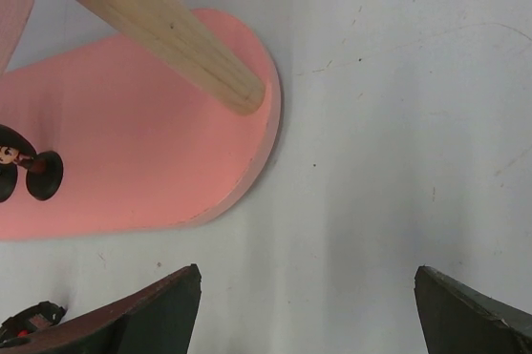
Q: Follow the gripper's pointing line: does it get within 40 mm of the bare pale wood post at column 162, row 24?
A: No
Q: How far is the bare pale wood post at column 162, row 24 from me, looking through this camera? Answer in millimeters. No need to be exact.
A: 176 mm
